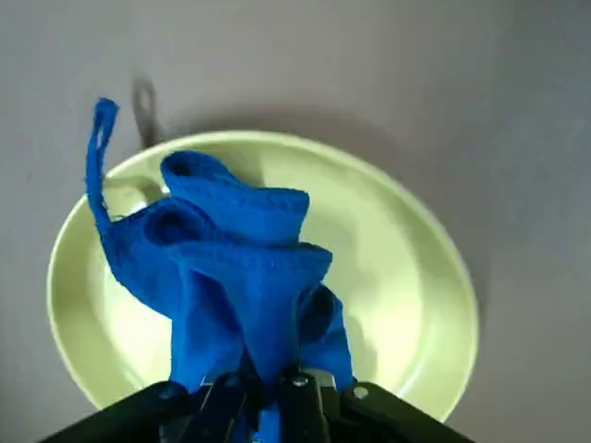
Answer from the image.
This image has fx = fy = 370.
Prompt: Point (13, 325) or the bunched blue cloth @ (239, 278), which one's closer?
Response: The bunched blue cloth @ (239, 278) is nearer.

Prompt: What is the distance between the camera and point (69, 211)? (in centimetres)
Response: About 16.9 cm.

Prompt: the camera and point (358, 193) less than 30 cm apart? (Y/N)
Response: Y

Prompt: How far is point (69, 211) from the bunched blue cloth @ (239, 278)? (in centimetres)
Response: My estimate is 10.2 cm.

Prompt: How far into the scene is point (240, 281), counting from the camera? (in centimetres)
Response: 12.2 cm, roughly.

